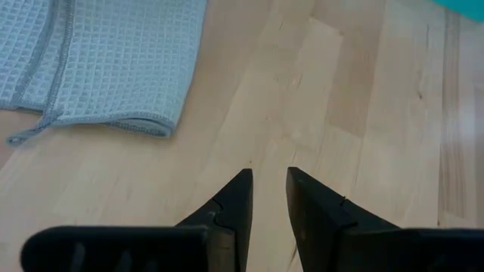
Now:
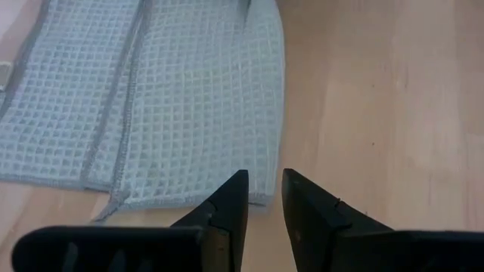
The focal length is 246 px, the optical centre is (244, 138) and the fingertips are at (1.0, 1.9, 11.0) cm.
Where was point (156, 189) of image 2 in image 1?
[85, 110]
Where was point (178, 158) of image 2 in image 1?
[105, 89]
